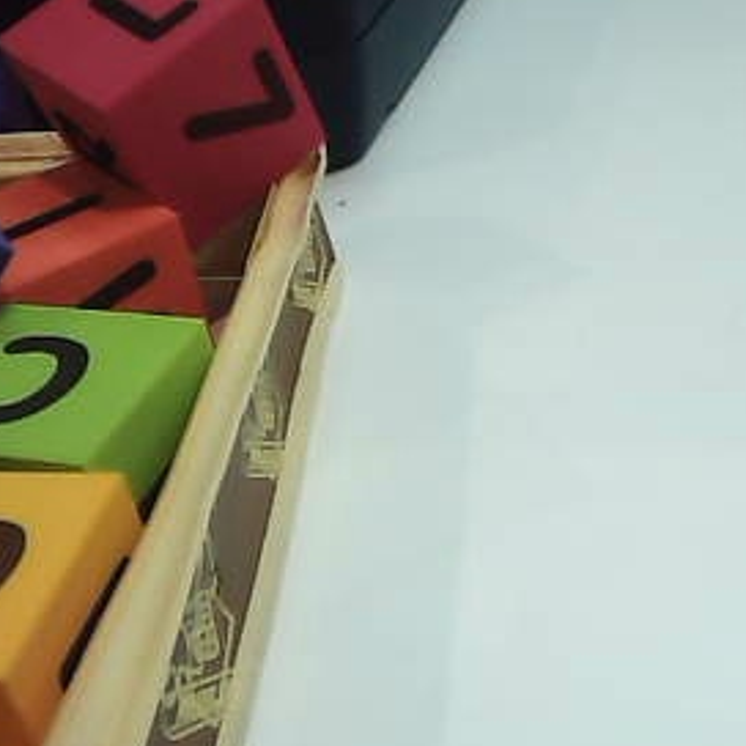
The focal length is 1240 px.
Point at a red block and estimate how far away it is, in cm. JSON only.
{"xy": [157, 64], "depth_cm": 29.8}
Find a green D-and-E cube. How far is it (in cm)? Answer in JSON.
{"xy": [53, 388], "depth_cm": 25.4}
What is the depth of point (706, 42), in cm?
52.4
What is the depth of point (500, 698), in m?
0.255
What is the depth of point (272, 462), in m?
0.302
